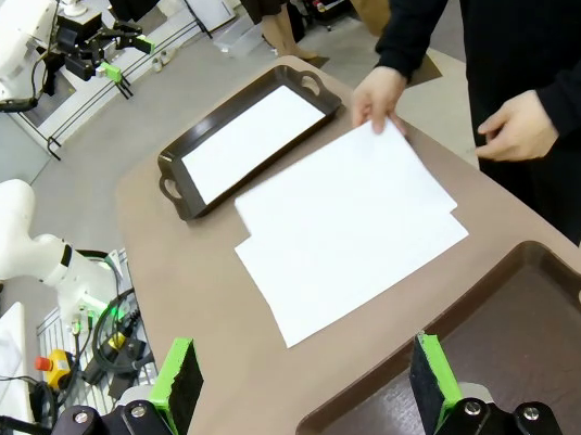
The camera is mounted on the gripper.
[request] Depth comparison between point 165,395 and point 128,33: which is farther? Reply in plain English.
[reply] My answer is point 128,33.
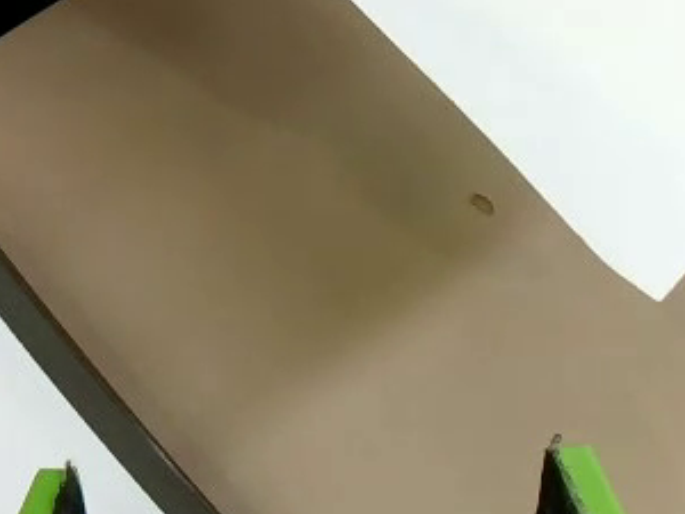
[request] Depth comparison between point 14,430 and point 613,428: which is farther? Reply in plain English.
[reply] My answer is point 613,428.
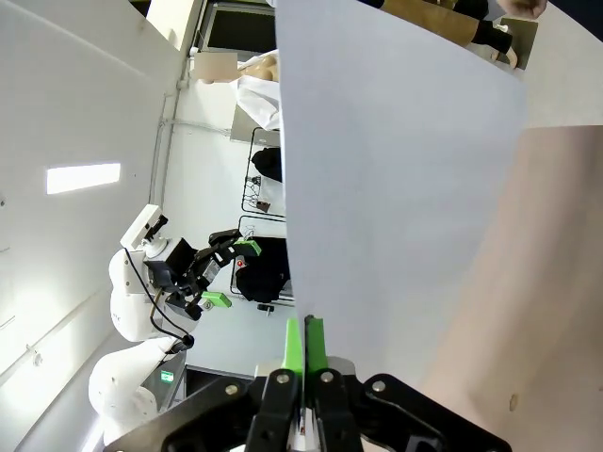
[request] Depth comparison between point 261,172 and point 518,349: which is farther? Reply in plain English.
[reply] My answer is point 261,172.
